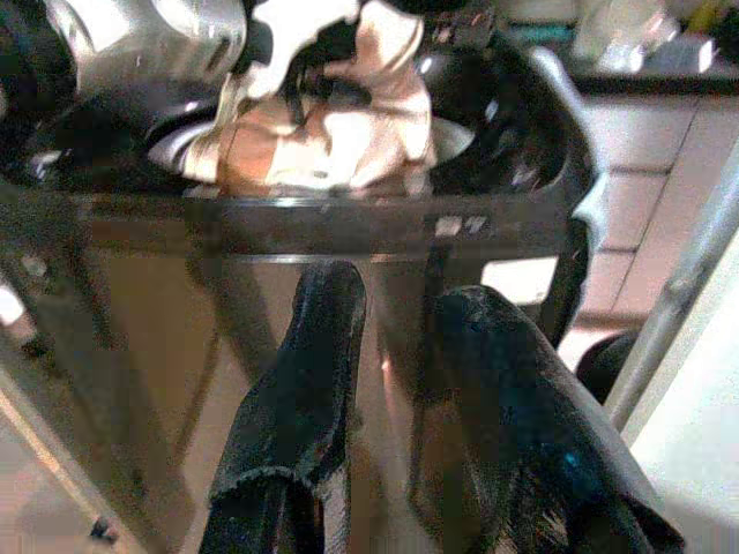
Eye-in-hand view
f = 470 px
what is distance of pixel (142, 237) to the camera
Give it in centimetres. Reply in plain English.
In camera coordinates, pixel (142, 237) has a depth of 39 cm.
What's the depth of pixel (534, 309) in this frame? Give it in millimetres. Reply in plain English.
Pixel (534, 309) has a depth from the camera of 417 mm.
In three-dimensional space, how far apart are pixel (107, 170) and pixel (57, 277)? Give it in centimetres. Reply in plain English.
The distance from pixel (107, 170) to pixel (57, 277) is 11 cm.
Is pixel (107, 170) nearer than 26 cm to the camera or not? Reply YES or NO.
NO
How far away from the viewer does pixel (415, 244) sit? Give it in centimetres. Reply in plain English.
The distance from the camera to pixel (415, 244) is 38 cm.
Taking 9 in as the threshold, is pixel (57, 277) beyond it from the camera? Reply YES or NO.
YES
